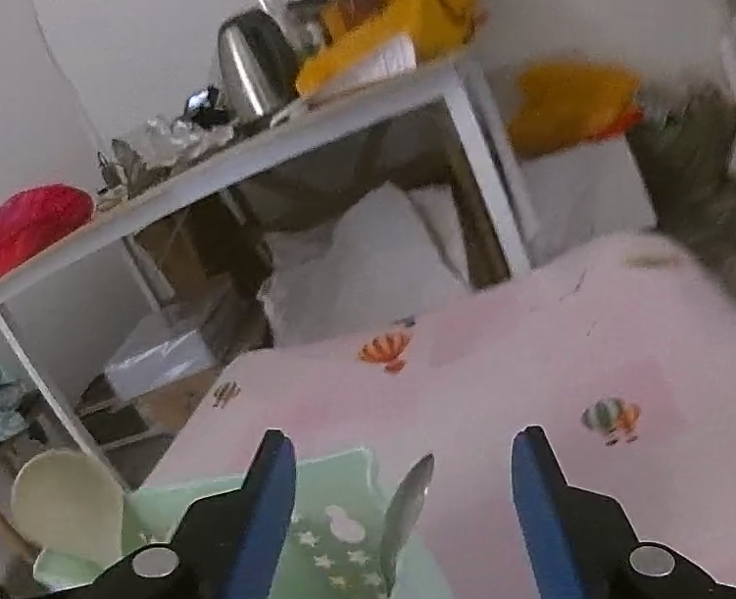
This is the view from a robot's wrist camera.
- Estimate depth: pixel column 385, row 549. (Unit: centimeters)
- 20.8 cm.
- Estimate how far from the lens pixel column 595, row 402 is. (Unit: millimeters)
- 385 mm.
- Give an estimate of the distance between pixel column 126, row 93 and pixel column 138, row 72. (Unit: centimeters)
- 10.6 cm.
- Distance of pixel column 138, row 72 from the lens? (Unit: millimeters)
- 2103 mm.
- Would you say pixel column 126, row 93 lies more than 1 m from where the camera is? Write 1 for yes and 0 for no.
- 1
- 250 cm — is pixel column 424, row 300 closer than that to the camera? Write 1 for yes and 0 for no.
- 1
